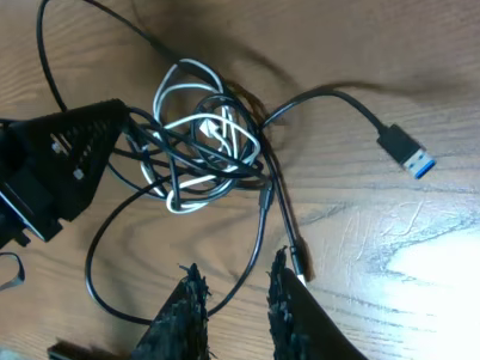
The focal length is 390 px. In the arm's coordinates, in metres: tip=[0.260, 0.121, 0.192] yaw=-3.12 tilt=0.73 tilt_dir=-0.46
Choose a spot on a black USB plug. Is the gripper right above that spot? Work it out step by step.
Black USB plug: at (398, 142)
Spot straight below the gripper: (419, 189)
Gap right in the image: about -0.013 m
Gap up in the image: about 0.029 m
Image right, in the arm's axes = (cos(yaw), sin(yaw)) = (cos(-3.12), sin(-3.12)) = (-1.000, -0.022)
Image up, in the arm's axes = (-sin(yaw), cos(yaw)) = (0.022, -1.000)
Move = gap right * image right + gap up * image up = -0.013 * (-1.000, -0.022) + 0.029 * (0.022, -1.000) = (0.014, -0.029) m
New position = tip + move = (0.260, 0.121) + (0.014, -0.029) = (0.274, 0.092) m
Distance to move = sqrt(0.014^2 + (-0.029)^2) = 0.032 m
Lined up (within 0.02 m)? 0.032 >= 0.02, so no
